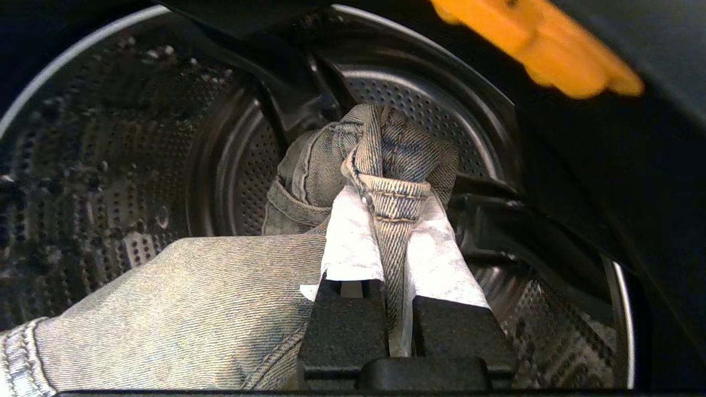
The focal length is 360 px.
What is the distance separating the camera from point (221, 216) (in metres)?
0.604

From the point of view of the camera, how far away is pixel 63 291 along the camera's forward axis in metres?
0.311

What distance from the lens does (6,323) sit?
0.261m

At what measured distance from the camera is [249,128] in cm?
58.0
